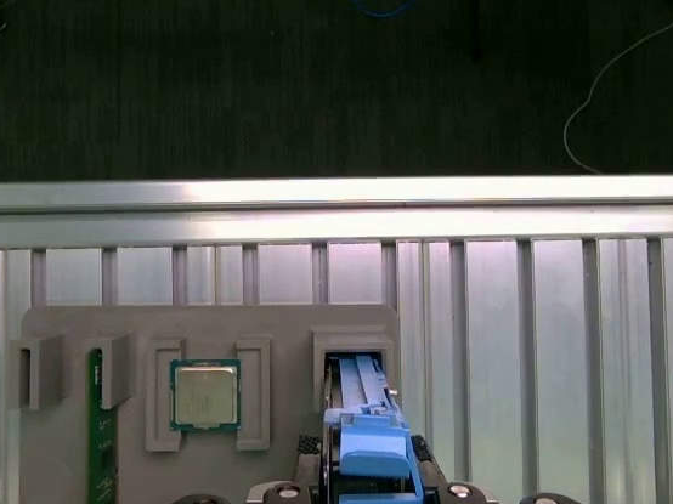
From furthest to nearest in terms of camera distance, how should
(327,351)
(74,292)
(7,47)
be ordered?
(7,47) → (74,292) → (327,351)

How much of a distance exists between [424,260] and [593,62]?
1.122 metres

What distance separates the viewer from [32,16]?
107.3cm

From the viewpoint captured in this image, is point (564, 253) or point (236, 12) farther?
point (236, 12)

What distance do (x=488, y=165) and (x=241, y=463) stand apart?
3.265 feet

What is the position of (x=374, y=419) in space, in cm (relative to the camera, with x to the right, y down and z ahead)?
(1.1, 4.8, 13.9)

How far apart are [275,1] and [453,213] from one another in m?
1.009

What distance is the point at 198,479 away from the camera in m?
0.259

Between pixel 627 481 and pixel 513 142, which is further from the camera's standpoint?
pixel 513 142

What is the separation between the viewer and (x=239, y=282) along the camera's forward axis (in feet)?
0.890

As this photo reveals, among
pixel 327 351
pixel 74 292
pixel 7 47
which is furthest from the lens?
pixel 7 47

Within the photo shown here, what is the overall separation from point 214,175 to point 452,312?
89.9 cm

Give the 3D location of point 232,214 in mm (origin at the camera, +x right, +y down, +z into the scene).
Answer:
(-59, -21, 273)

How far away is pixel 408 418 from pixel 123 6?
1165mm

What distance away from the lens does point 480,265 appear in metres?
0.278

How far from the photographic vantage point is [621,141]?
1.132 m

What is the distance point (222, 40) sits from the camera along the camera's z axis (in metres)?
1.089

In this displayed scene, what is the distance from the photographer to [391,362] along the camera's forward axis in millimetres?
245

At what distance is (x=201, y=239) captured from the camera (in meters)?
0.271

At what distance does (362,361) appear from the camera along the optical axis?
8.76 inches

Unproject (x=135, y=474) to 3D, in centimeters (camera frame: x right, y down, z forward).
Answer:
(-10.9, 12.0, 25.9)

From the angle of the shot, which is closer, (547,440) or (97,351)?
(97,351)

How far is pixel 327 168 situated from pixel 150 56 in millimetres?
476
